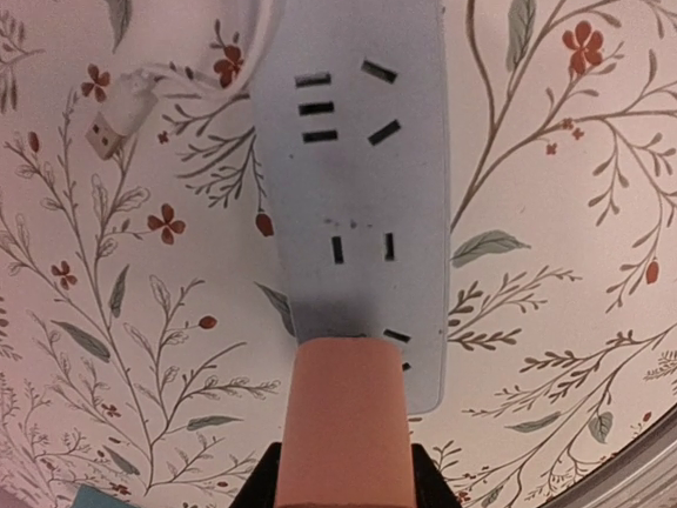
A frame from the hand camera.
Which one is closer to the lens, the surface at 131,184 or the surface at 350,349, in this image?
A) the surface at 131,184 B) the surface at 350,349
B)
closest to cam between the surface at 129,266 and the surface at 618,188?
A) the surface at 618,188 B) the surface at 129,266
A)
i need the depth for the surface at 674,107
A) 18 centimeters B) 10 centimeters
B)
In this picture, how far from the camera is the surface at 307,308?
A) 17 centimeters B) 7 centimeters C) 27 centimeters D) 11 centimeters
D)
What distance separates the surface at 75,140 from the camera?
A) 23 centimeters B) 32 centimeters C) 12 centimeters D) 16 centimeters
C)
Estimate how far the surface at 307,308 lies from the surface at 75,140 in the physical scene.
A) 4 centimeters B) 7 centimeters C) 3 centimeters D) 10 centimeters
D)
